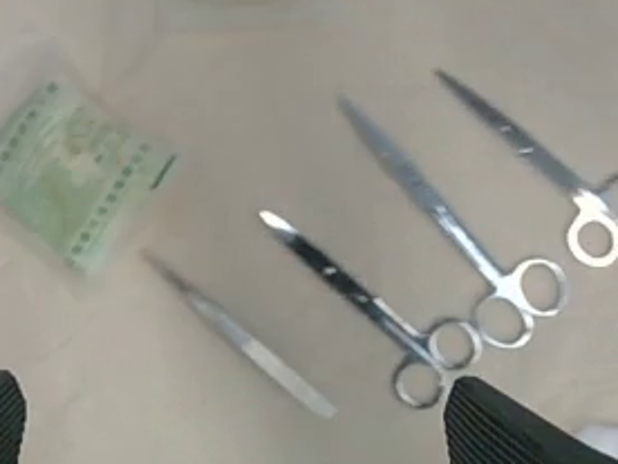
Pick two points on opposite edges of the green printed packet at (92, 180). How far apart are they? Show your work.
Actual size ≈ 8.7 cm
Edge pixels: (9, 116), (140, 217)
Apparent size = √((140 − 9)² + (217 − 116)²) = 165 px
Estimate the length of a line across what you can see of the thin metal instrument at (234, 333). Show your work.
Actual size ≈ 12.9 cm
Edge pixels: (143, 254), (330, 416)
Apparent size = √((330 − 143)² + (416 − 254)²) = 247 px
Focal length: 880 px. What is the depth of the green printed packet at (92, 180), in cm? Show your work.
Depth = focal length × actual size ÷ apparent size = 880 × 8.7 ÷ 165 = 46.4 cm
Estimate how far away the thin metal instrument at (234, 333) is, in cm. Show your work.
Depth = focal length × actual size ÷ apparent size = 880 × 12.9 ÷ 247 = 46.0 cm
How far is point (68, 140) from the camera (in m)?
0.436
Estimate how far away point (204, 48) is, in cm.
46.3
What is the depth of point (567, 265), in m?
0.463
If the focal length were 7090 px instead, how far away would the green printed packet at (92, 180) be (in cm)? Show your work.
Depth = focal length × actual size ÷ apparent size = 7090 × 8.7 ÷ 165 = 373.8 cm
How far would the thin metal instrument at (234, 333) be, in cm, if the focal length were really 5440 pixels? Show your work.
Depth = focal length × actual size ÷ apparent size = 5440 × 12.9 ÷ 247 = 284.1 cm
